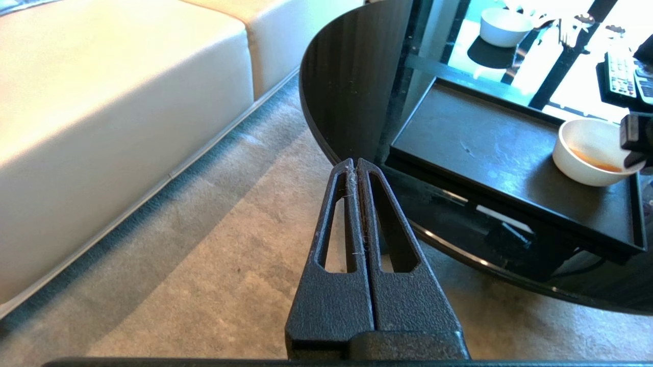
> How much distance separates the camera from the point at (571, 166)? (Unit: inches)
About 19 in
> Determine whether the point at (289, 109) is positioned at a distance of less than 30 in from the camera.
No
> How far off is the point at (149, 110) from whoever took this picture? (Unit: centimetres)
About 72 cm
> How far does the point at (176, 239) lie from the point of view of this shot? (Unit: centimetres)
About 92 cm
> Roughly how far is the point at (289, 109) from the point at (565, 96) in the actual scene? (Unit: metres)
About 0.92 m
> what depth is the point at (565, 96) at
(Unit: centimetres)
About 68 cm
